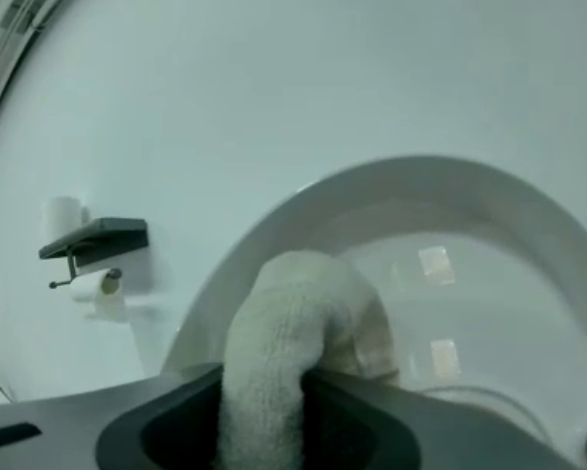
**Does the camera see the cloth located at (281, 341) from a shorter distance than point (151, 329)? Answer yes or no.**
yes

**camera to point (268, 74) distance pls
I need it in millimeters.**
About 319 mm.

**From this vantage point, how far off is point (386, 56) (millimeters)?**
277 mm from the camera.

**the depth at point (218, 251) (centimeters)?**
Approximately 32.7 cm.

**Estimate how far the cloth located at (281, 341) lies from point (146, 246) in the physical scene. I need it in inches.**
Approximately 14.9 in.

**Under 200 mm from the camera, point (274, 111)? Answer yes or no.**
no

